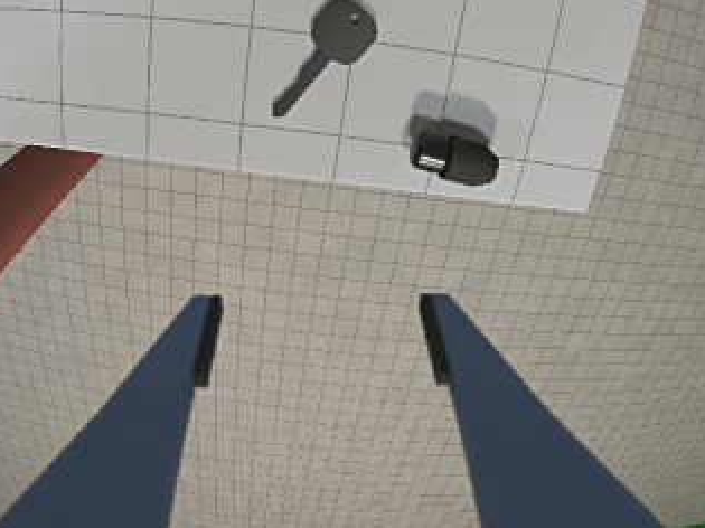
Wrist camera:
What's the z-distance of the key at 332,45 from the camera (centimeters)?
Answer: about 20.1 cm
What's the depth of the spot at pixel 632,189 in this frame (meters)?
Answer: about 1.012 m
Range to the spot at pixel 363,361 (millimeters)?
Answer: about 1213 mm
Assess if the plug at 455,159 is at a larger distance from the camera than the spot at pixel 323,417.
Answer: no
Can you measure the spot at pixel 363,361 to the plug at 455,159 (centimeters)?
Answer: about 103.1 cm
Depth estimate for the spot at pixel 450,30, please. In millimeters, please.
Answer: about 202 mm
